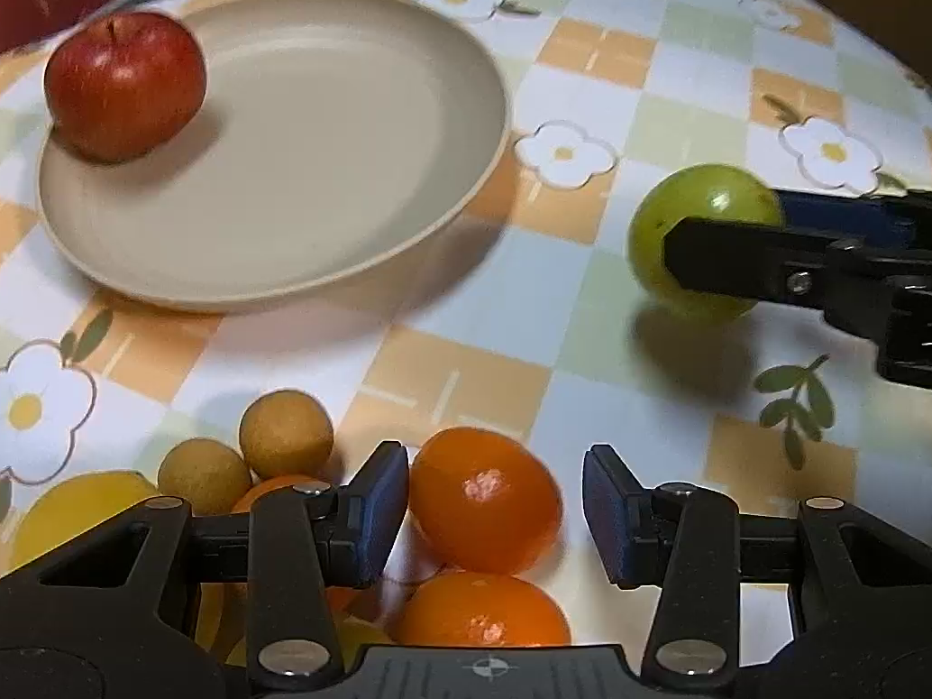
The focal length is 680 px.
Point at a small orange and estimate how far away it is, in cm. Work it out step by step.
Position in the image: (483, 498)
Edges: (472, 569), (497, 433)
Size in the image = √((497 - 472)² + (569 - 433)²) = 138 px
Physical size ≈ 3.4 cm
Depth = focal length · physical size / size in the image = 680 · 3.4 / 138 = 16.8 cm
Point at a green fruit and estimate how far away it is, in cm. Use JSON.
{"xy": [698, 192], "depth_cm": 17.6}
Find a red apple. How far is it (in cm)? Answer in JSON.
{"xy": [127, 82], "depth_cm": 21.9}
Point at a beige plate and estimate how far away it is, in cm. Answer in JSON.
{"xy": [352, 119], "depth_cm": 27.8}
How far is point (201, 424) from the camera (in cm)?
19.5
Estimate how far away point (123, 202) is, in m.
0.241
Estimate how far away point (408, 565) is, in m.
0.175
